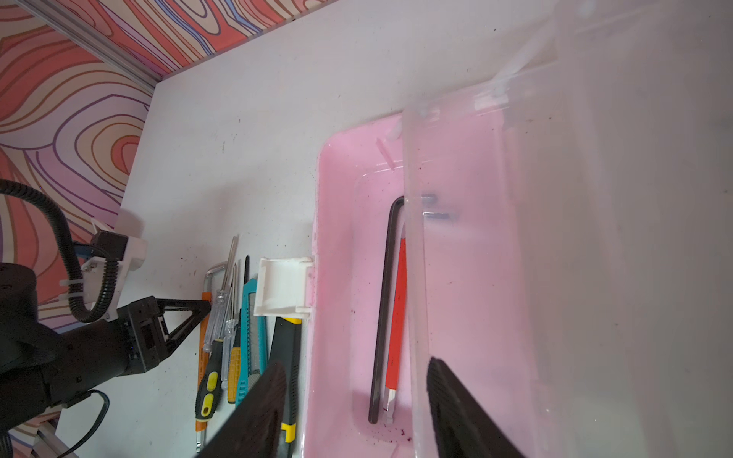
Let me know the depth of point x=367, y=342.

~25.5 cm

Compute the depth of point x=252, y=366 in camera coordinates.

~29.8 cm

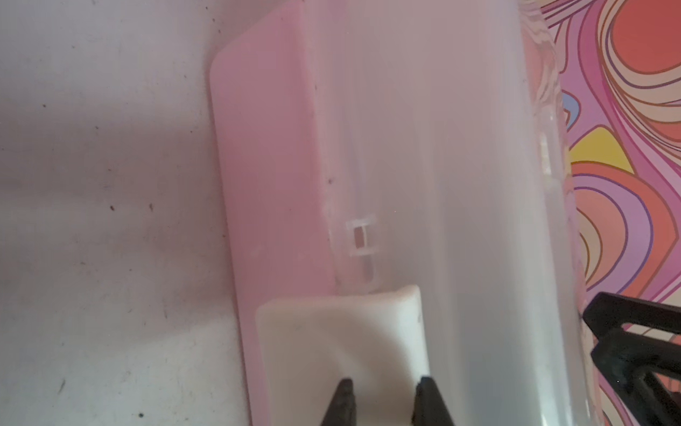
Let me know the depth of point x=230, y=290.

~17.1 cm

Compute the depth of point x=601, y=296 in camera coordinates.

~15.1 cm

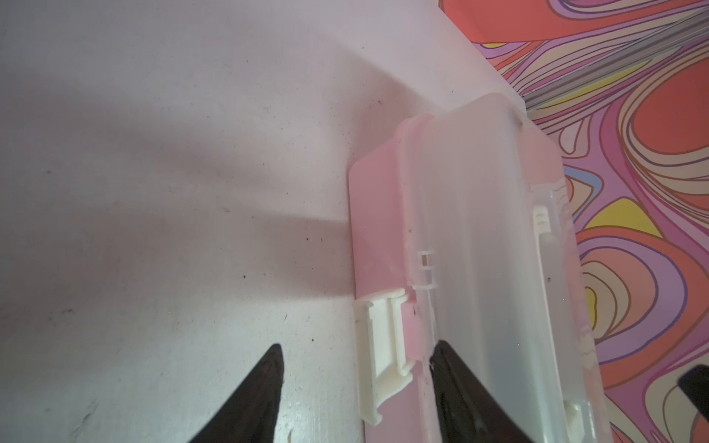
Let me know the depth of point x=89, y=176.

~12.1 cm

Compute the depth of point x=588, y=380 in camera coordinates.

~16.8 cm

